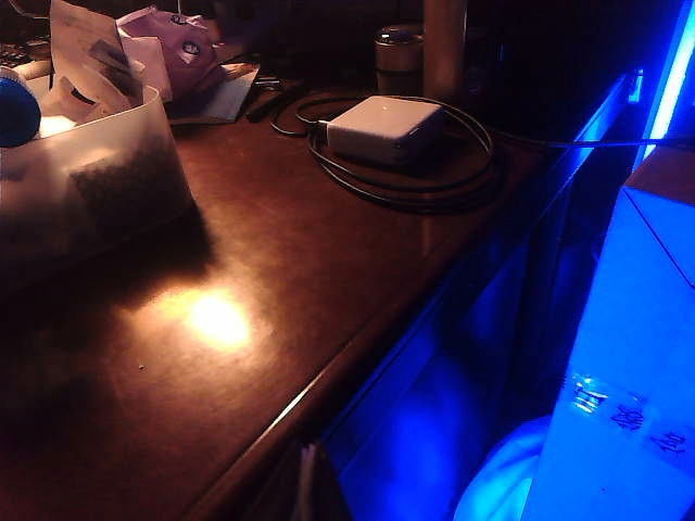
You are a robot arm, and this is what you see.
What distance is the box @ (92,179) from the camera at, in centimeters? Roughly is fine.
32 centimeters
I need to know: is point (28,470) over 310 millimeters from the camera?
no
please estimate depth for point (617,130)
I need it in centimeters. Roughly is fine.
63 centimeters
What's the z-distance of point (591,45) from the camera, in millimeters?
570 millimeters
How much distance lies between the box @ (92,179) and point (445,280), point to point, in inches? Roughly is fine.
9 inches
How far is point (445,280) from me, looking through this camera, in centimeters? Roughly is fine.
30 centimeters
